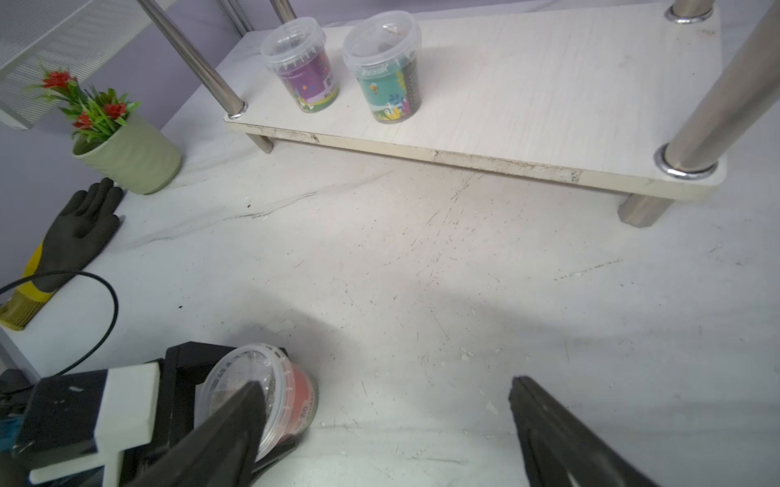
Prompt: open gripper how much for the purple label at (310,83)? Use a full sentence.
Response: A gripper closing on the purple label at (310,83) needs an opening of about 5.0 centimeters.

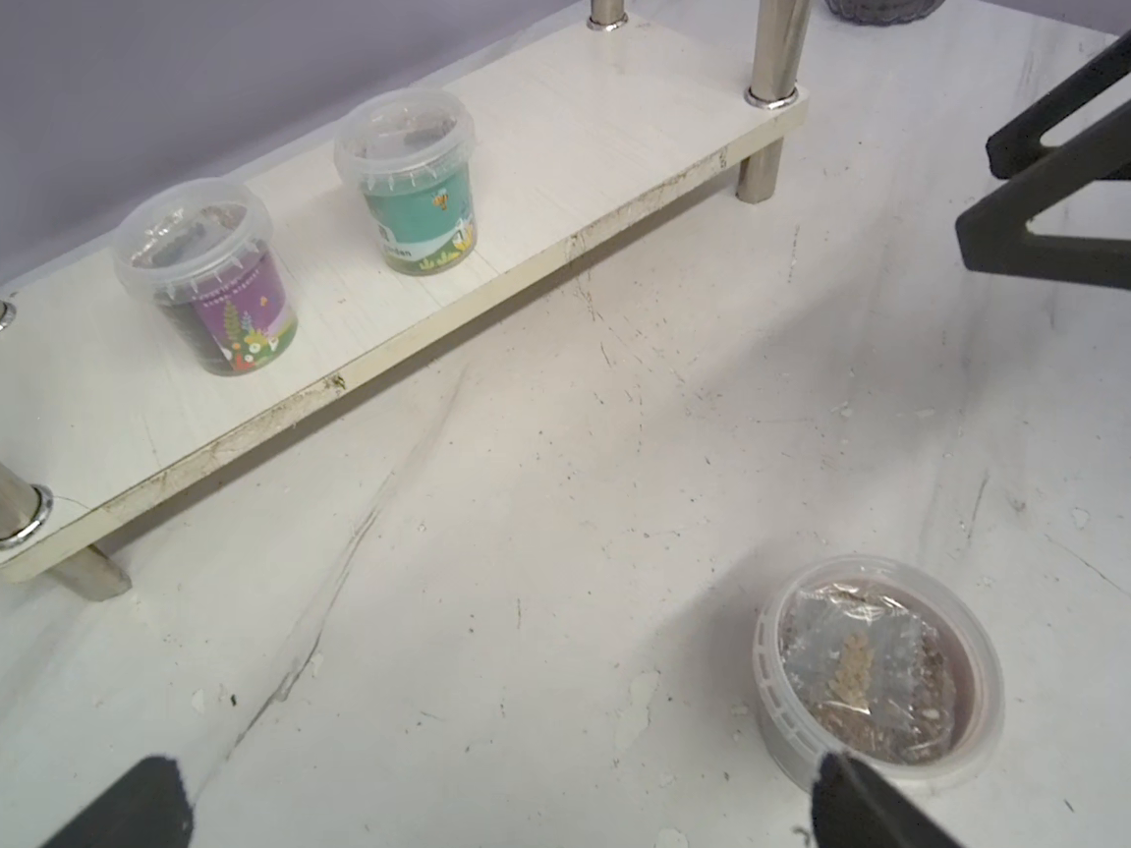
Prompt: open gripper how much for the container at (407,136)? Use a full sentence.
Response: A gripper closing on the container at (407,136) needs an opening of about 5.7 centimeters.

